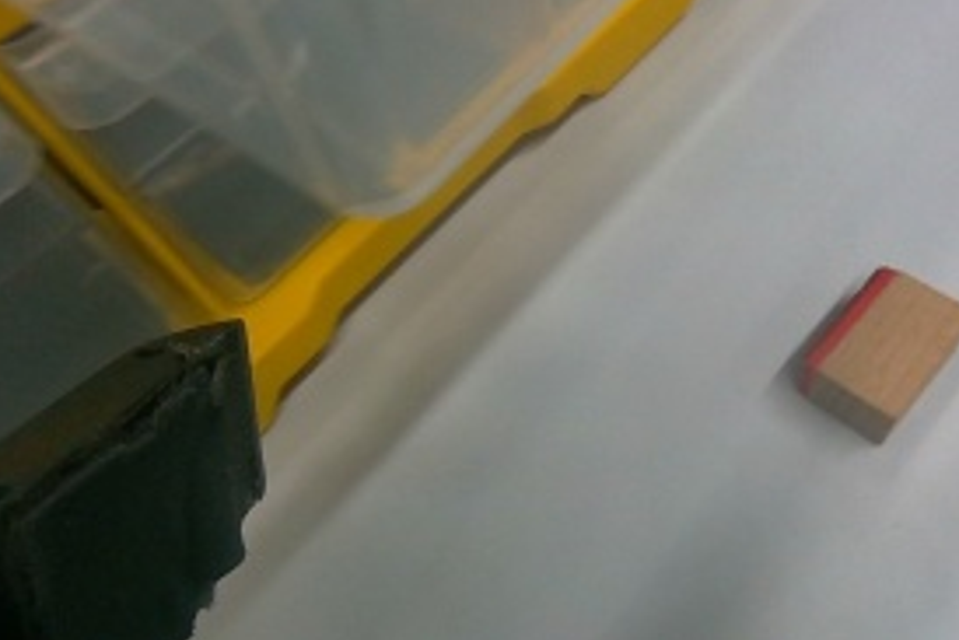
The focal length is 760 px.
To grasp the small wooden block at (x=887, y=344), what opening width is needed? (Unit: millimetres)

23

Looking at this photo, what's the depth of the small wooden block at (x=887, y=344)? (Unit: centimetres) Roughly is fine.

17

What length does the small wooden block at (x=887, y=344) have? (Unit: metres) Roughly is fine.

0.04

